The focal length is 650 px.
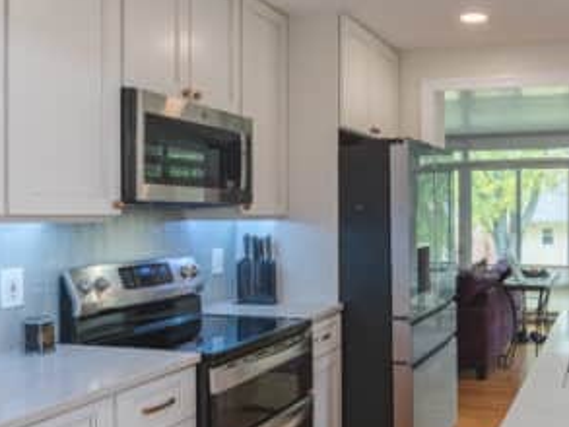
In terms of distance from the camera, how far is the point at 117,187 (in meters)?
2.40

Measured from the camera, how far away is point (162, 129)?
2535 millimetres

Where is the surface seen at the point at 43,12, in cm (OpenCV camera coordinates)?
(-69, -60, 213)

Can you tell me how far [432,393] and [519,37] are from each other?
212 centimetres

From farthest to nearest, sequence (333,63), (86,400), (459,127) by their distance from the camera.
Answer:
1. (459,127)
2. (333,63)
3. (86,400)

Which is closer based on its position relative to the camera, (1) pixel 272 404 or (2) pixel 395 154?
(1) pixel 272 404

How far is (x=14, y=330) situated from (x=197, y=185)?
31.6 inches

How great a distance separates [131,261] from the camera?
2818 mm

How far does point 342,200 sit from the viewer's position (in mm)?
3352

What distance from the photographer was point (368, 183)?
3262mm

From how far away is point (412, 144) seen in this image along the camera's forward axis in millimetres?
3245

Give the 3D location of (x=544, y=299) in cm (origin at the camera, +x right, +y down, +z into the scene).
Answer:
(285, 95, 671)

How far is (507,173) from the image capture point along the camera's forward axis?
27.2 feet

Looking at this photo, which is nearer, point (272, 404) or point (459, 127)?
point (272, 404)

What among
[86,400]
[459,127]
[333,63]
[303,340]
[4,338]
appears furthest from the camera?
[459,127]

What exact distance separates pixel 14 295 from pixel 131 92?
2.55ft

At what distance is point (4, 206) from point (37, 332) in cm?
51

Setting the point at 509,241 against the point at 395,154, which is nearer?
the point at 395,154

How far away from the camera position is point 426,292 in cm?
338

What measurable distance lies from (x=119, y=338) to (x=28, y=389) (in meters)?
0.68

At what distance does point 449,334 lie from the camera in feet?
12.2

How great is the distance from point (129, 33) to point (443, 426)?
2686 millimetres

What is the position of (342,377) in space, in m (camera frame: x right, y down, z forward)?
(0.32, 0.84, 3.34)
